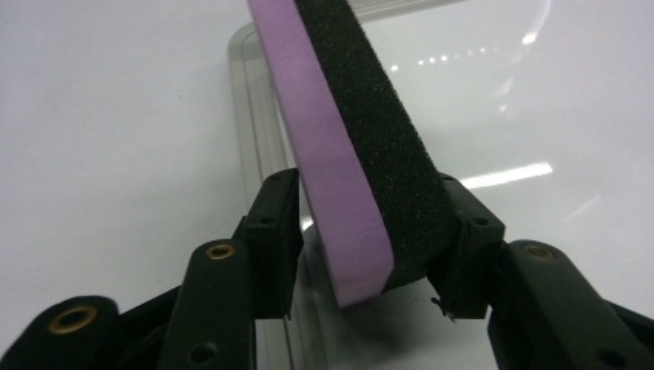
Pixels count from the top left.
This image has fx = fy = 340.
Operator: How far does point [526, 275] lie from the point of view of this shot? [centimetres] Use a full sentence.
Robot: Looking through the camera, point [526, 275] is about 6.2 centimetres away.
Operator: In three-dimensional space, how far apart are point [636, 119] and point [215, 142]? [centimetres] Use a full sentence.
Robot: The actual distance between point [636, 119] and point [215, 142] is close to 17.2 centimetres.
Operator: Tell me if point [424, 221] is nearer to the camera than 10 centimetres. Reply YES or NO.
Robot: YES
